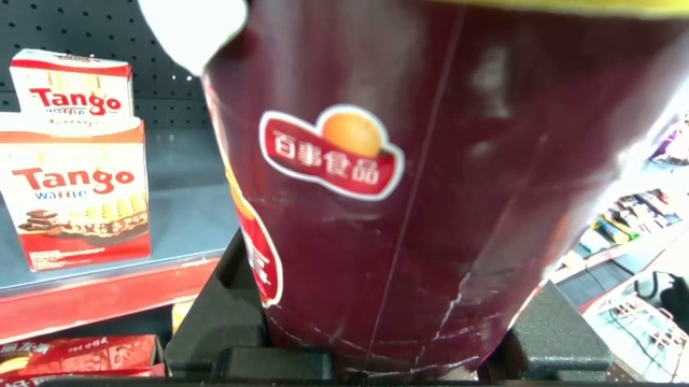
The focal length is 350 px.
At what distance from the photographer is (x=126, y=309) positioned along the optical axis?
0.39m

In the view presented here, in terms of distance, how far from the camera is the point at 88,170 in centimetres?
32.4

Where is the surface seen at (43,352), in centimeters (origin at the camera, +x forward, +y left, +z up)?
(66.5, 55.8, -30.5)

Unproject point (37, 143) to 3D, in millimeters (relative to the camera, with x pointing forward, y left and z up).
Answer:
(296, 253, 41)

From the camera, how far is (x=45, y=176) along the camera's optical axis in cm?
31.1

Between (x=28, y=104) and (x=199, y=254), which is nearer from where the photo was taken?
(x=28, y=104)

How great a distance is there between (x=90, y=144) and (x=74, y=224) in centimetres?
8.9

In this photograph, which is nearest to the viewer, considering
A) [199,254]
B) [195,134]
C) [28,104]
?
[28,104]

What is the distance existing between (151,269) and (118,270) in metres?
0.03

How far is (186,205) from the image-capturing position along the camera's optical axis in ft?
1.59

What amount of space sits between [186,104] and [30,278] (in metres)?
0.34

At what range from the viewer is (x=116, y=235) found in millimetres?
371

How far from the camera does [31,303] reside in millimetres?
338

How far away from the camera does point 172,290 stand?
16.06 inches

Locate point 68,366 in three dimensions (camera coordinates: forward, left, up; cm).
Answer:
(65.5, 50.4, -32.7)

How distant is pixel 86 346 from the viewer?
692 mm

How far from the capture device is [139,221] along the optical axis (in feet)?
1.23

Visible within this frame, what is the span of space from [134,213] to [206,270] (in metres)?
0.11

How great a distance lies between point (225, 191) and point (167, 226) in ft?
0.34

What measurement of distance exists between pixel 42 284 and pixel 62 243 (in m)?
0.04

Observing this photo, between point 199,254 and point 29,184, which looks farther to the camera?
point 199,254

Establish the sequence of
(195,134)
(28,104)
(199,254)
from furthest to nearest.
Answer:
(195,134)
(199,254)
(28,104)

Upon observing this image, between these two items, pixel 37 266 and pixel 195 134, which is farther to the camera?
pixel 195 134
